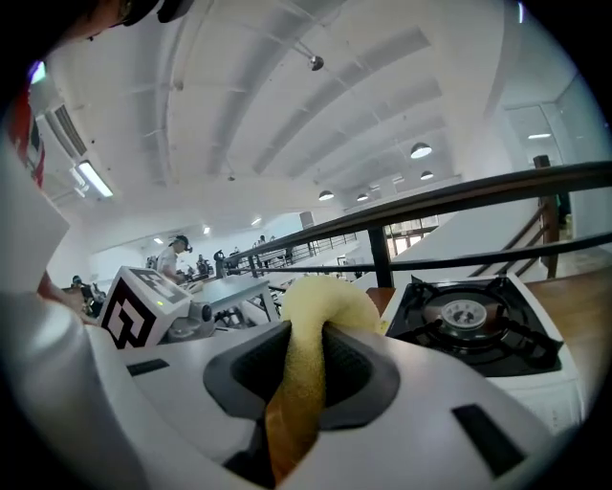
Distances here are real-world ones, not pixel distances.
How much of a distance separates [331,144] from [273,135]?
1.81m

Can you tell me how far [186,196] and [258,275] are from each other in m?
3.98

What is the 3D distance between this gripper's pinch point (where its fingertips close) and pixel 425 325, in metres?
0.19

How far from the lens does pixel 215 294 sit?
91.6 cm

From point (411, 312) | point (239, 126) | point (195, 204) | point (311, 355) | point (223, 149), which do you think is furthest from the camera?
point (195, 204)

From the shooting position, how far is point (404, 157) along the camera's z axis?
432.8 centimetres

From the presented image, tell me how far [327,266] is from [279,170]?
5.20 metres

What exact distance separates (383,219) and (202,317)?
0.55 m

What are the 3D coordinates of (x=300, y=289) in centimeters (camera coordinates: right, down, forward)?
(-0.3, 3.3, 11.4)

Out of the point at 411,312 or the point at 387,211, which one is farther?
the point at 387,211

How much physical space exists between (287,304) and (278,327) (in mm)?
23

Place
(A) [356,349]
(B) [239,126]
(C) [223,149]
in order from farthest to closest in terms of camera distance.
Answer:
(C) [223,149] → (B) [239,126] → (A) [356,349]

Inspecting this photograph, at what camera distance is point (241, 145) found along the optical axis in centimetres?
311.1

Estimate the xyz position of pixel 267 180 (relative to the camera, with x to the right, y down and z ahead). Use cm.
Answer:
(-142.4, -258.3, 503.5)

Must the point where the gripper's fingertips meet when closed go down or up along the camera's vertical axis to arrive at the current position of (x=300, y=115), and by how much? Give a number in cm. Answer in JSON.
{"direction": "up", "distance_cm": 320.6}

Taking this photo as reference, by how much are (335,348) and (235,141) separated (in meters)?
4.25

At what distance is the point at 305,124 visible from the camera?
292.9cm

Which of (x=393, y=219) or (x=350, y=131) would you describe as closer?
(x=393, y=219)

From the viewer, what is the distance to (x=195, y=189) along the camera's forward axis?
3.58m

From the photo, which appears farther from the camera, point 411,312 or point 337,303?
point 411,312

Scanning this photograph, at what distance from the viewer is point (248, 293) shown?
2.925 feet

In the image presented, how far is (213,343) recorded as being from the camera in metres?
0.06

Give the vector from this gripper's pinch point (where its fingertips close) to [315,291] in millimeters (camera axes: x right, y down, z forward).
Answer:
(15, -20, 2)

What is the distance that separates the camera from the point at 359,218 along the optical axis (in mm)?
539

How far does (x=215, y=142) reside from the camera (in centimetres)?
262.6

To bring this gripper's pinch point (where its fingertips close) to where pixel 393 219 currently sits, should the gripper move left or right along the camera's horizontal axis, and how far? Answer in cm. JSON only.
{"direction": "right", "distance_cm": 31.3}

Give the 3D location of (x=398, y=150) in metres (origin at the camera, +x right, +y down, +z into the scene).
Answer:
(3.348, -3.528, 4.047)
